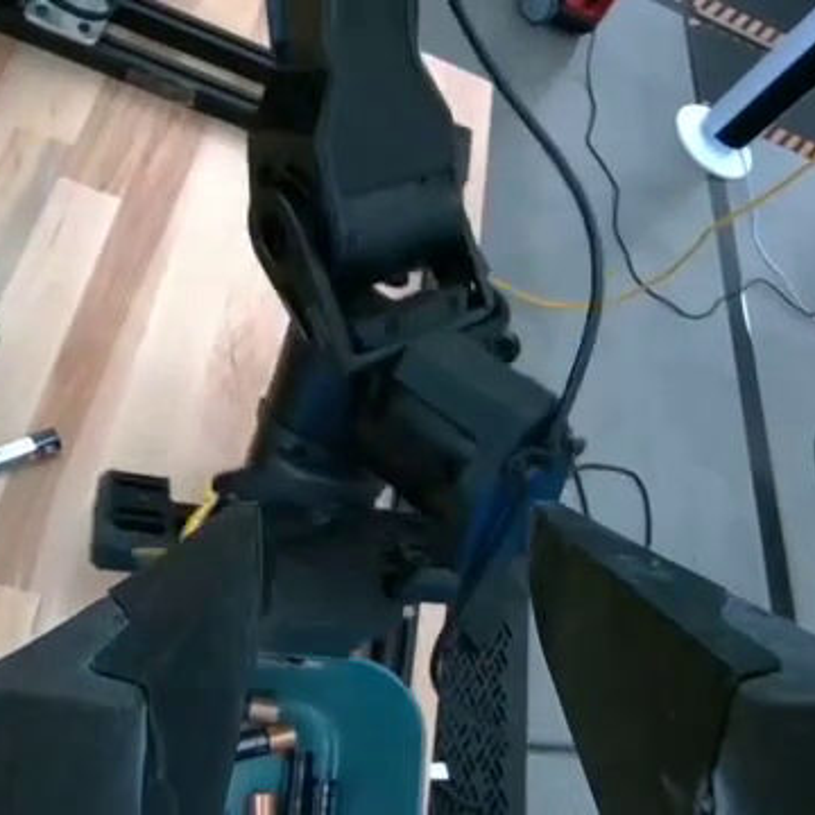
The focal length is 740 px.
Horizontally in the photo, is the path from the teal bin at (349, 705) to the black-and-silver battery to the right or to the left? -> left
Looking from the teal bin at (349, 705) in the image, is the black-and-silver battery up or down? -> up
